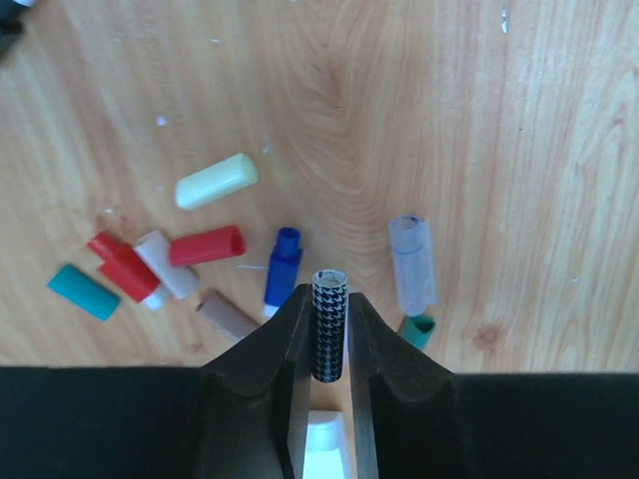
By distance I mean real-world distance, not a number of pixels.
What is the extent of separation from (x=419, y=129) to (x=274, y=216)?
0.065m

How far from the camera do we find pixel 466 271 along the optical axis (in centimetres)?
17.3

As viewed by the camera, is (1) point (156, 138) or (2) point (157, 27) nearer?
(2) point (157, 27)

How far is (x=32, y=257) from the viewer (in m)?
0.206

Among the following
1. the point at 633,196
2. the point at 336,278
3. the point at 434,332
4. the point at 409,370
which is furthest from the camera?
the point at 434,332

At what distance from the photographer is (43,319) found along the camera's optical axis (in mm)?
228

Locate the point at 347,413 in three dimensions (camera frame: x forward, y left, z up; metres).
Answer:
(0.229, -0.015, -0.093)

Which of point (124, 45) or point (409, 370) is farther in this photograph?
point (124, 45)

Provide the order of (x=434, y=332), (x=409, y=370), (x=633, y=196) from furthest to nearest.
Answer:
(x=434, y=332) > (x=633, y=196) > (x=409, y=370)

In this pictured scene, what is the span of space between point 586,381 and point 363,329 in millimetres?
70

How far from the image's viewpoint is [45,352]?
0.242m

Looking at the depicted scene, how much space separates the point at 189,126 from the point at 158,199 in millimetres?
36

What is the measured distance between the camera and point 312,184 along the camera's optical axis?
6.45 inches

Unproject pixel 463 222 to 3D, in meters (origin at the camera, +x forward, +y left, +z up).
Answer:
(0.162, -0.055, 0.007)

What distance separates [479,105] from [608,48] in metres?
0.039

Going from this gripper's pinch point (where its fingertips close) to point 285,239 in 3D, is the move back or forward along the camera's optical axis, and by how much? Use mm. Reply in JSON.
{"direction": "forward", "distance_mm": 19}

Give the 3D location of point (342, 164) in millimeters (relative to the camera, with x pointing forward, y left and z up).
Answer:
(158, -9, 27)

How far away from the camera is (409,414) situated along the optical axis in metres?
0.042

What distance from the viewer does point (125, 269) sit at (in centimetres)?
18.5

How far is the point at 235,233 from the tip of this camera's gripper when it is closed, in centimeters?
5.2

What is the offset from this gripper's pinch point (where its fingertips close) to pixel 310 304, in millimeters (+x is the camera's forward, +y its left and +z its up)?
(-24, 6, 1)

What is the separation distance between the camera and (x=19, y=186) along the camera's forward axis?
0.185 meters

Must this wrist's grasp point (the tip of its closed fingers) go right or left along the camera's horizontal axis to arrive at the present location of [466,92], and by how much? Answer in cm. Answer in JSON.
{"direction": "right", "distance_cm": 4.4}

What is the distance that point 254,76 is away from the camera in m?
0.146

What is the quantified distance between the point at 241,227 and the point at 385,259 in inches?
2.40

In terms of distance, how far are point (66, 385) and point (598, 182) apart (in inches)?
6.49

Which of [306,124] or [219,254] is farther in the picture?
[219,254]
